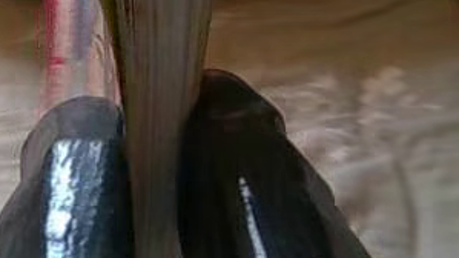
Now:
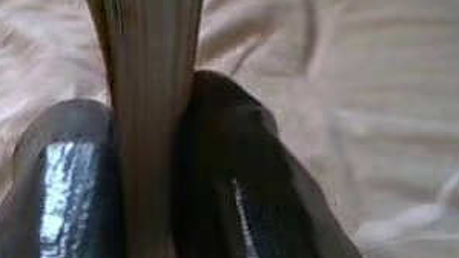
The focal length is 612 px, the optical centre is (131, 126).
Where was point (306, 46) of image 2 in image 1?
[409, 231]
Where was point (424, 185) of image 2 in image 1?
out of view
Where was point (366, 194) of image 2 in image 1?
out of view
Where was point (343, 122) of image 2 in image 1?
out of view
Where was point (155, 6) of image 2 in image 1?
moved
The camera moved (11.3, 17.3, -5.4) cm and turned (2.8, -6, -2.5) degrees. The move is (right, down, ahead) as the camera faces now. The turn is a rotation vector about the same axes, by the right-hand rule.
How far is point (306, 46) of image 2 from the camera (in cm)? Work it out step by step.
Match in image 1: (409, 231)
Lens distortion: small
Without the rotation = (409, 231) rotated by (-2.8, 6, 2.5) degrees = (488, 283)
Shift in y = 283 - 46 = 237 px
Pixels from centre = 283 - 126 = 157 px
Depth = (focal length * move down - pixels from centre * move ahead) / shift = (612 * 17.3 - 157 * (-5.4)) / 237 = (10587.6 - (-847.8)) / 237 = 11435.4 / 237 = 48.3 cm
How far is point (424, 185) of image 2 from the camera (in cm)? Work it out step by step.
Match in image 1: out of view, so can't triangulate
Estimated depth ~ 34.4 cm
